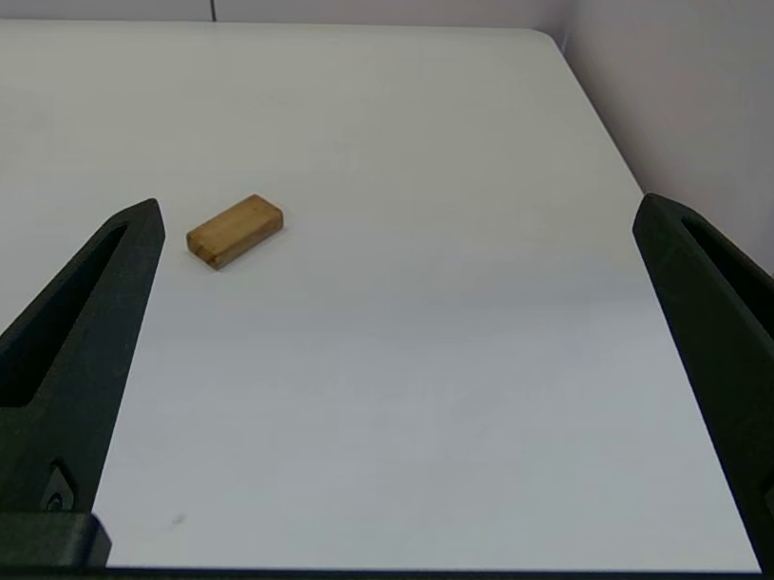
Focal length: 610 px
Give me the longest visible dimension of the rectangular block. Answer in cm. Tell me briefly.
Looks like 6.3 centimetres.
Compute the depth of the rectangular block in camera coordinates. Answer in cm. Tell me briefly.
About 39.4 centimetres.
